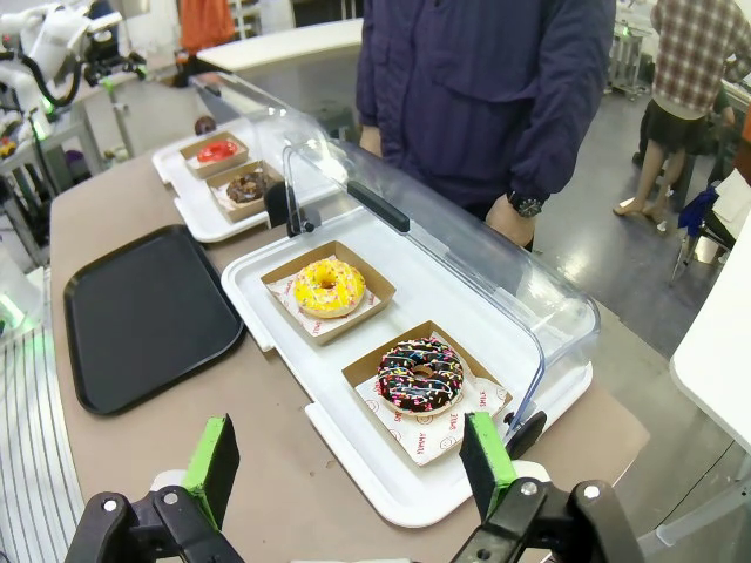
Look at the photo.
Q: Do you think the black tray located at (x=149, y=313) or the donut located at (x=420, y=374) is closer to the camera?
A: The donut
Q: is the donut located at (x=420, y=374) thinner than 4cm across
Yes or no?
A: No
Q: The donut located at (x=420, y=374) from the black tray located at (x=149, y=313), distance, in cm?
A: 41.1cm
